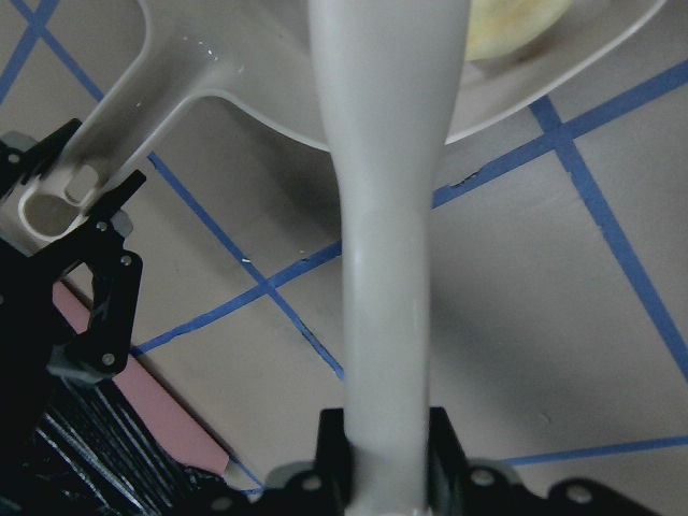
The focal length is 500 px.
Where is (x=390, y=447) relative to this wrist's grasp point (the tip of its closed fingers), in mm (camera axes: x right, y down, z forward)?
(-1, -10, -33)

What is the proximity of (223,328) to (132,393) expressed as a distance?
6.27 inches

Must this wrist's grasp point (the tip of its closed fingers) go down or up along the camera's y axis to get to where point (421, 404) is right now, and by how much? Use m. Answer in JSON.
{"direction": "up", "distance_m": 0.020}

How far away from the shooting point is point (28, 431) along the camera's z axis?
0.205 metres

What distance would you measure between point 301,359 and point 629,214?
0.278 meters

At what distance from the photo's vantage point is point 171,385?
0.542 m

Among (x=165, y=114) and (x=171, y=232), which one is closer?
(x=165, y=114)

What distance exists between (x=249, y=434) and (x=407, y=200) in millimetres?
484

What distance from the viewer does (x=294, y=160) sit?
12.51 inches

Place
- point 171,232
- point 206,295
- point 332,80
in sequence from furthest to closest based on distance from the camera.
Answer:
1. point 206,295
2. point 171,232
3. point 332,80

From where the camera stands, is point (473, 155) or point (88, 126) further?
point (473, 155)

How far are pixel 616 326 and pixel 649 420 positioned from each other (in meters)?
0.088

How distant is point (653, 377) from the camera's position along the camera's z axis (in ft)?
1.044

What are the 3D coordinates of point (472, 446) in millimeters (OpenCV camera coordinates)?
(107, 158, 422)

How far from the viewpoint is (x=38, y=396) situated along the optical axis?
206mm

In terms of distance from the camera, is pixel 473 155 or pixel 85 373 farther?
pixel 473 155

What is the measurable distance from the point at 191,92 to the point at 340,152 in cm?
14.8

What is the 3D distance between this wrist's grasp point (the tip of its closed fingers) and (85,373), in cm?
13.5

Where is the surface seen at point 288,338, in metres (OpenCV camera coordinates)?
(-0.048, 0.066, 0.424)

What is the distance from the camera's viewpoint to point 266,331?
429mm

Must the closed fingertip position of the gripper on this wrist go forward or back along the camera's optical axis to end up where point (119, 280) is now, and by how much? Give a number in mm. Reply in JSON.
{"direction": "forward", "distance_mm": 73}

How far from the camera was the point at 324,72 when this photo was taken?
12.2cm

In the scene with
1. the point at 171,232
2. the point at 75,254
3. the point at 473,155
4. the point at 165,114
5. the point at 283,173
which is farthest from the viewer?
the point at 171,232

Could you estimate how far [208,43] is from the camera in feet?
0.769

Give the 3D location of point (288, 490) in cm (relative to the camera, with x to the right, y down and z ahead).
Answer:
(-1.3, 5.1, 11.1)

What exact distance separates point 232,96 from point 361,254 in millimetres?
154

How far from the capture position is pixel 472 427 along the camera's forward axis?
0.408 m
